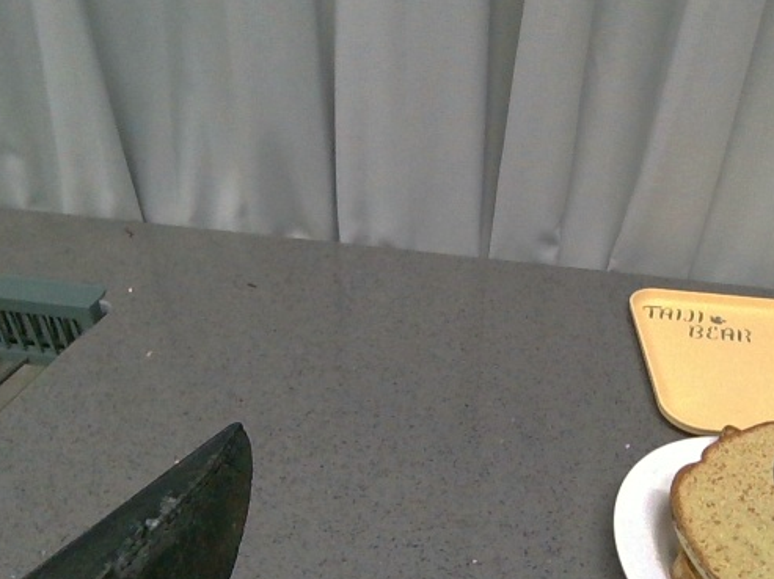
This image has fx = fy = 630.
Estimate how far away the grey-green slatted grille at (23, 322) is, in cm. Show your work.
Actual size ≈ 8.7 cm
Edges: (20, 357), (29, 278)
Size in the image = √((29 - 20)² + (357 - 278)²) = 80 px
Depth = focal length × actual size / size in the image = 630 × 8.7 / 80 = 68.5 cm
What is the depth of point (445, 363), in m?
0.576
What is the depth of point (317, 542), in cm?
40.5
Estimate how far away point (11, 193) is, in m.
0.803
